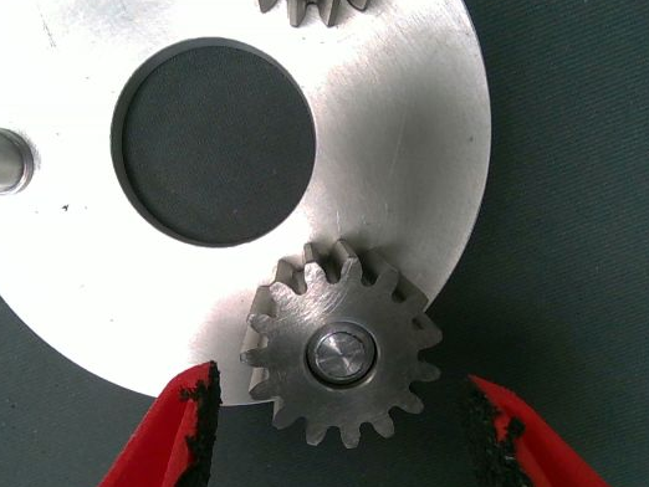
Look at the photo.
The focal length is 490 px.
How wide is the pin, for grasping purposes? 1.4 cm
How far off is the pin from whoever took this picture? 9.7 cm
What's the distance from my viewpoint to the round silver carrier disc? 11.6 cm
What is the distance between the pin and the round silver carrier disc, measured point to point? 5.8 cm
